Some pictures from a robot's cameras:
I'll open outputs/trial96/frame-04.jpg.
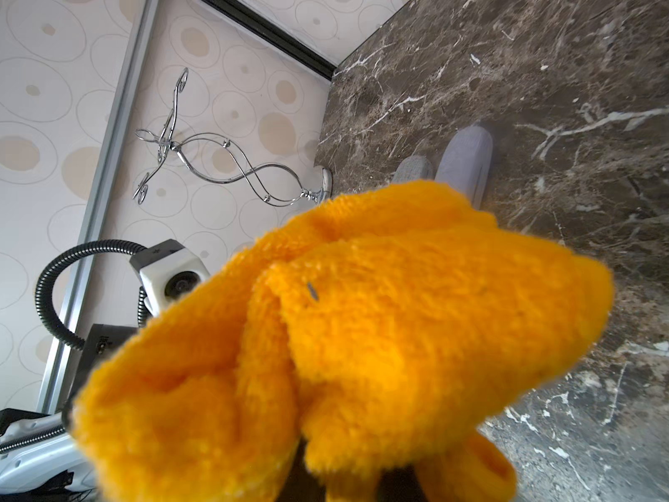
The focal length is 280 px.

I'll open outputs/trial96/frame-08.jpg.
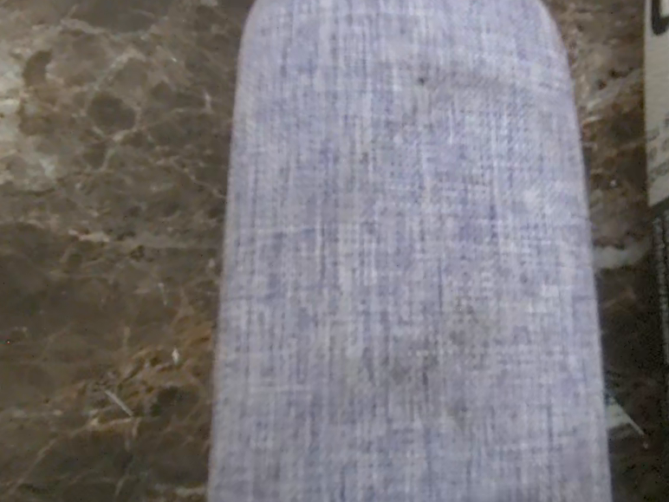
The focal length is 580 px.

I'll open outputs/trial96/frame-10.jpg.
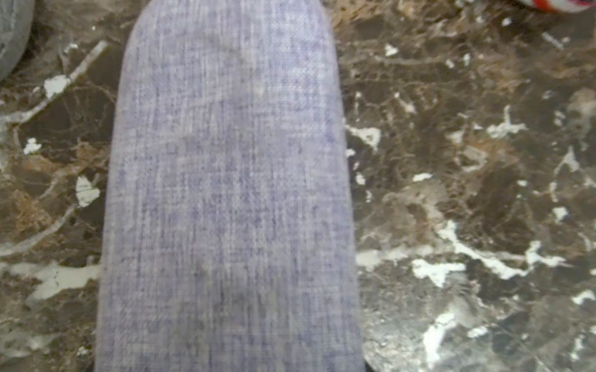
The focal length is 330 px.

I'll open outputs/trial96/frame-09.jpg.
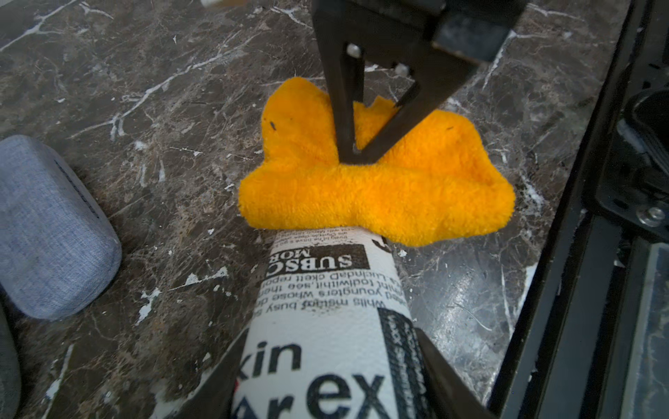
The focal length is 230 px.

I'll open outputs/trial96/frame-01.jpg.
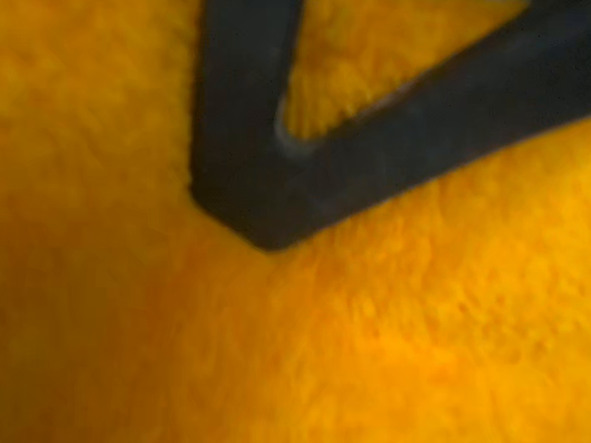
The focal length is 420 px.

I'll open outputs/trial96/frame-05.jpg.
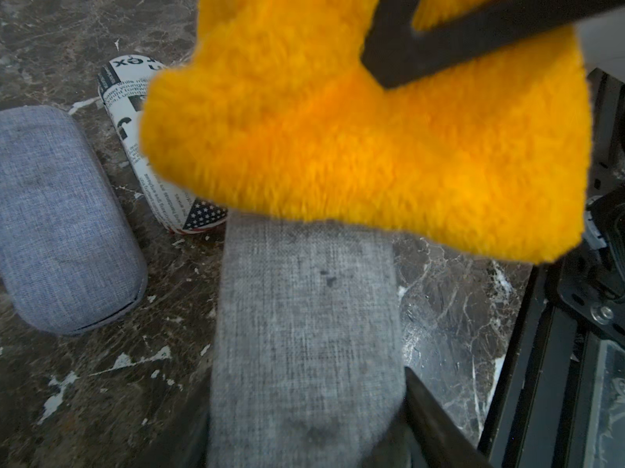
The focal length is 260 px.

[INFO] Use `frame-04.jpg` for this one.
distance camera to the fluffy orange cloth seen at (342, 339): 6 centimetres.
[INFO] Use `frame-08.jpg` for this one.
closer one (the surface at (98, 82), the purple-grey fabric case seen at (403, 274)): The purple-grey fabric case seen at (403, 274).
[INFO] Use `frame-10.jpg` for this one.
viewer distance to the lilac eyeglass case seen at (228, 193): 7 centimetres.
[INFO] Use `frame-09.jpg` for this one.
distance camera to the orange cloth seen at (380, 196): 11 centimetres.
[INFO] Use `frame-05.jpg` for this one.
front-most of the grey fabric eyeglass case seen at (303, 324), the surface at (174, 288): The grey fabric eyeglass case seen at (303, 324).
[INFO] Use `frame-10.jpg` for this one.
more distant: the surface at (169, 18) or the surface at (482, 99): The surface at (482, 99).
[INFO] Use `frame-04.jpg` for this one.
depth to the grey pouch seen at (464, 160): 30 centimetres.
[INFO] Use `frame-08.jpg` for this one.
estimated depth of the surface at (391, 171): 9 centimetres.
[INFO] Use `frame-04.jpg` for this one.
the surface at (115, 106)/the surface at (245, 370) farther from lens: The surface at (115, 106).
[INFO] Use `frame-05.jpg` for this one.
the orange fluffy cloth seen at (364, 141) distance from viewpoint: 7 centimetres.
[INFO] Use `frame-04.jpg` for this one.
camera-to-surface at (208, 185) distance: 72 centimetres.
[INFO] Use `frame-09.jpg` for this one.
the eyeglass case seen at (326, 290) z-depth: 8 centimetres.
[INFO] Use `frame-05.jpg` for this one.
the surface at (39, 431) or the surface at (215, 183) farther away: The surface at (39, 431).
